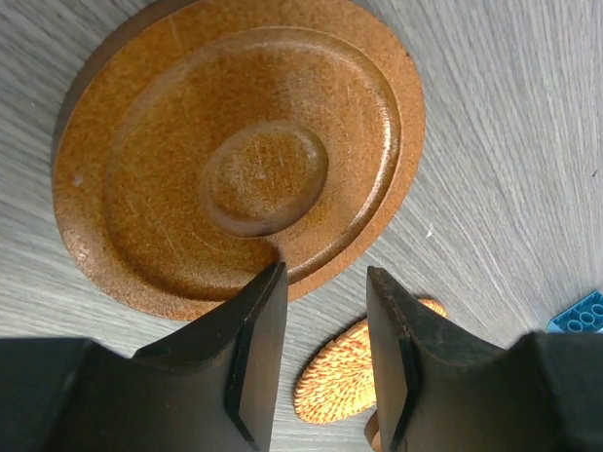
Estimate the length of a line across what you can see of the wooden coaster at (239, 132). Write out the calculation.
Physical span: about 10.7 cm
Edges: (54, 151), (420, 151)
Span in the image = 420 - 54 = 366 px
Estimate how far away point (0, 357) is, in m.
0.033
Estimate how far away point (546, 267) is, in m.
0.308
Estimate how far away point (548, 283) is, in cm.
33.2
